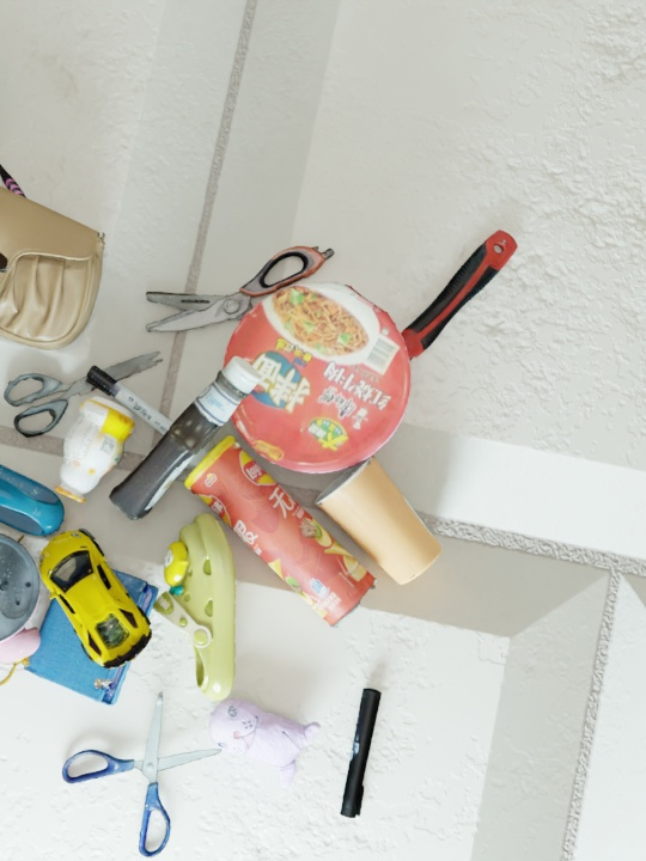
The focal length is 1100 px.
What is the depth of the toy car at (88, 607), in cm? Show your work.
Opposite edges: (54, 536), (132, 660)
Actual size across the line of sight ≈ 14.8 cm
Apparent size = √((132 - 54)² + (660 - 536)²) = 146 px
Distance from the camera = focal length × actual size / apparent size = 1100 × 14.8 / 146 = 111.5 cm
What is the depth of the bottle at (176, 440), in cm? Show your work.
Opposite edges: (253, 368), (122, 511)
Actual size across the line of sight ≈ 19.8 cm
Apparent size = √((253 - 122)² + (511 - 368)²) = 194 px
Distance from the camera = focal length × actual size / apparent size = 1100 × 19.8 / 194 = 112.3 cm
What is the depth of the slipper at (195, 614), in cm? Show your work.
Opposite edges: (207, 513), (207, 698)
Actual size across the line of sight ≈ 18.7 cm
Apparent size = 698 - 513 = 185 px
Distance from the camera = focal length × actual size / apparent size = 1100 × 18.7 / 185 = 111.2 cm
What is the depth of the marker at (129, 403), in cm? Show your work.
Opposite edges: (87, 370), (168, 430)
Actual size across the line of sight ≈ 10.7 cm
Apparent size = √((168 - 87)² + (430 - 370)²) = 101 px
Distance from the camera = focal length × actual size / apparent size = 1100 × 10.7 / 101 = 116.5 cm
